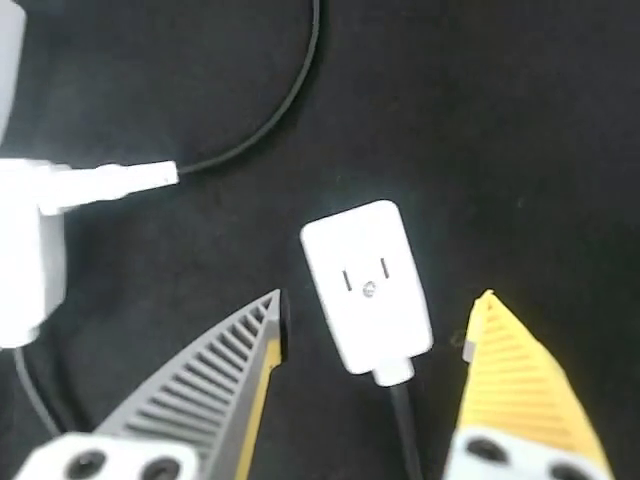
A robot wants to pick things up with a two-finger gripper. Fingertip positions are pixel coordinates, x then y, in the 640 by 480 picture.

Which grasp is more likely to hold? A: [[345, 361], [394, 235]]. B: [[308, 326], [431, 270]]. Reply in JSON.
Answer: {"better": "B", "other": "finger_hits_object"}

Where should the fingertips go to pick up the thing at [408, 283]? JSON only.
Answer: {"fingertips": [[292, 318], [442, 268]]}

